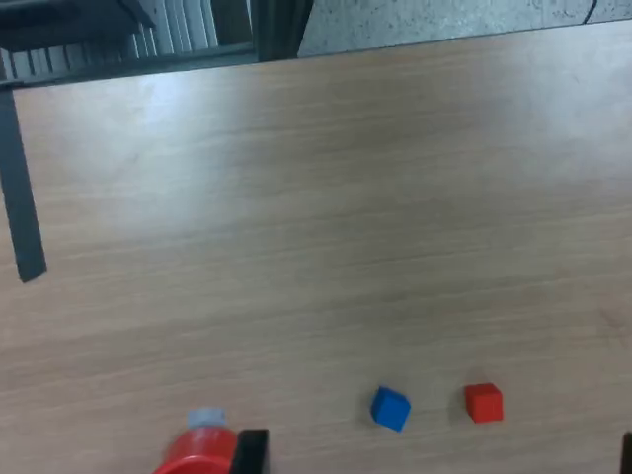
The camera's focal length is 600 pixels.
To push the cube near (391, 407) toward the red cup, which side of the cube near (391, 407) does my hand go on, left or right, from the camera's view? Answer: right
Suppose someone exchanges the positions of the red cup and the cube near (391, 407); where would the cube near (391, 407) sit relative to the red cup in the photo, left or right? Answer: left
